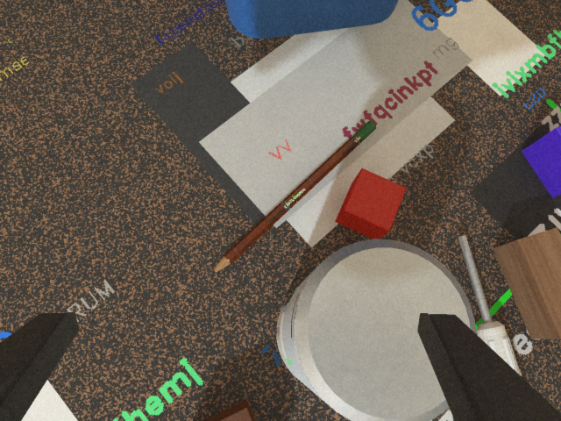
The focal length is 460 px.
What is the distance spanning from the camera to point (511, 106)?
328 millimetres

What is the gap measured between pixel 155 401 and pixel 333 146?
0.192 metres

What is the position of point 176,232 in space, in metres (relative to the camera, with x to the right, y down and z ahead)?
(-0.065, 0.014, 0.287)

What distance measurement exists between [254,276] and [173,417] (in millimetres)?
91

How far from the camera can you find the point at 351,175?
1.002ft

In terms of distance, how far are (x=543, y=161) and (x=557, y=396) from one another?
0.147 metres

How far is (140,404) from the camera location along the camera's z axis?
10.23 inches

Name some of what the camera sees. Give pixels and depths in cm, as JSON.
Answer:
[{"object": "can", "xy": [370, 331], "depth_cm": 15.9}, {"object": "pencil", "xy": [294, 196], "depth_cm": 29.2}, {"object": "block", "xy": [371, 204], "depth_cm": 27.0}]

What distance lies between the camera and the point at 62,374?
26.1 cm

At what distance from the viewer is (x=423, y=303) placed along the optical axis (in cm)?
16.3

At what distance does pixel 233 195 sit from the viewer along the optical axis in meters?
0.296

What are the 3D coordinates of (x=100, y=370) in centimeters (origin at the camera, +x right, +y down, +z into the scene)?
(-10.3, 9.2, 26.3)

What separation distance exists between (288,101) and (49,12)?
181 millimetres

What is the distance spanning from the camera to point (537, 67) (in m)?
0.338

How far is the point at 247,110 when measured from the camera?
0.313 m

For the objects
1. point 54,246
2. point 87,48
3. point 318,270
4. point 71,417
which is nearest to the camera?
point 318,270

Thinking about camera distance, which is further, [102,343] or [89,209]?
[89,209]

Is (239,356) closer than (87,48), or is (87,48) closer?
(239,356)
